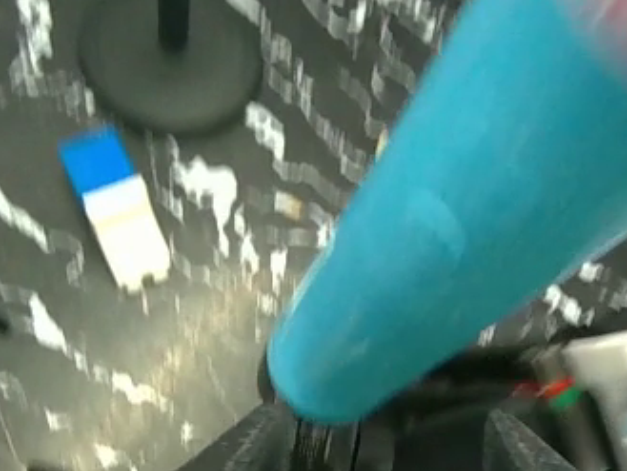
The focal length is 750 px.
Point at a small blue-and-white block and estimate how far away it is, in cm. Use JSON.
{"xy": [113, 195], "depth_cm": 39.0}
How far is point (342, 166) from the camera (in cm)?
48.0
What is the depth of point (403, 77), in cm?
50.4
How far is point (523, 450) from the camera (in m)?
0.12
